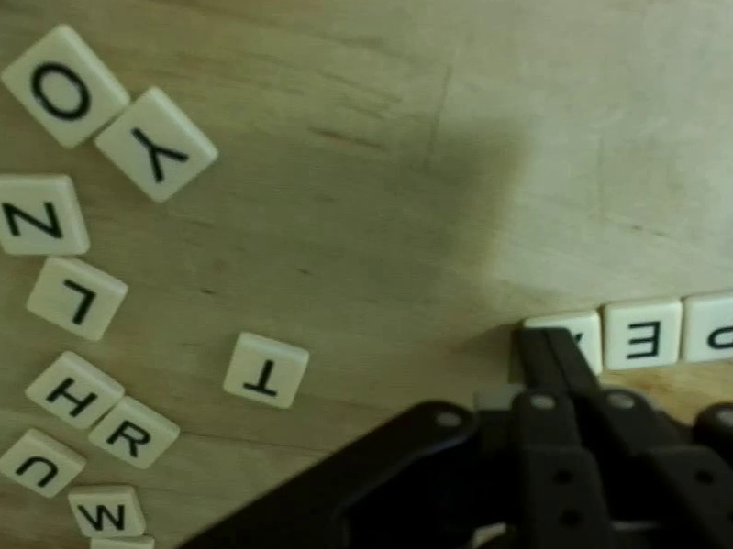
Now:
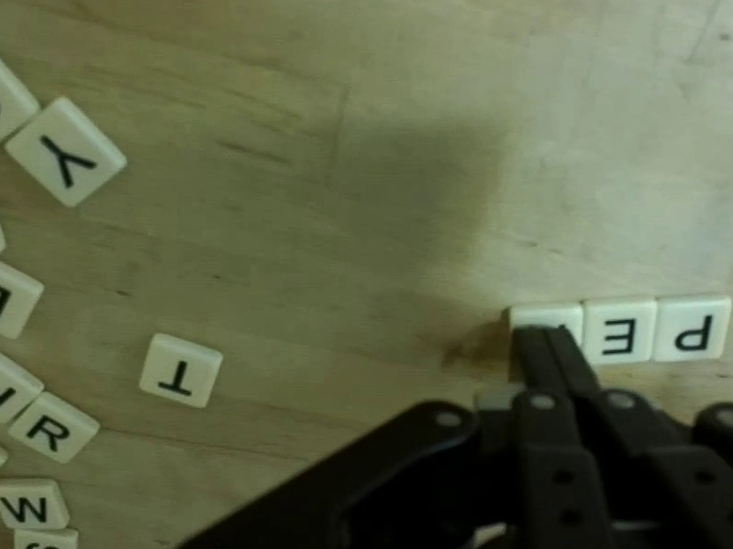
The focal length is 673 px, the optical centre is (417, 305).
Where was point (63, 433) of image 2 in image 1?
[144, 437]
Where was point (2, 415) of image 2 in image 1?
[82, 421]
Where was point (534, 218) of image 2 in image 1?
[640, 200]
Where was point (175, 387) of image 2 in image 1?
[260, 387]
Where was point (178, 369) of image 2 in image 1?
[264, 369]
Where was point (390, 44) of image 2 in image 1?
[497, 19]
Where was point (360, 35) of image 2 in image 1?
[467, 10]
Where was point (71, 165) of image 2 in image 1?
[162, 158]
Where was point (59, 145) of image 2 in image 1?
[150, 137]
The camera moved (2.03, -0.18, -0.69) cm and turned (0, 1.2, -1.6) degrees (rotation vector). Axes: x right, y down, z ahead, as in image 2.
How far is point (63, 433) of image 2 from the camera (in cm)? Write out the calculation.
Same point in image 1: (144, 437)
Lens distortion: small
Corrected for the turn = (144, 437) rotated by (0, -1.2, 1.6) degrees = (124, 430)
Shift in x = 124 - 63 = 61 px
Pixels from centre = 124 - 417 = -293 px
Depth = (focal length * move right - pixels from centre * move ahead) / shift = (673 * 2.03 - (-293) * (-0.69)) / 61 = (1366.19 - 202.17) / 61 = 1164.02 / 61 = 19.1 cm
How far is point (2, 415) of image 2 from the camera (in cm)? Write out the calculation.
Same point in image 1: (82, 421)
Lens distortion: small
Corrected for the turn = (82, 421) rotated by (0, -1.2, 1.6) degrees = (61, 413)
Shift in x = 61 - 2 = 59 px
Pixels from centre = 61 - 417 = -356 px
Depth = (focal length * move right - pixels from centre * move ahead) / shift = (673 * 2.03 - (-356) * (-0.69)) / 59 = (1366.19 - 245.64) / 59 = 1120.55 / 59 = 19.0 cm
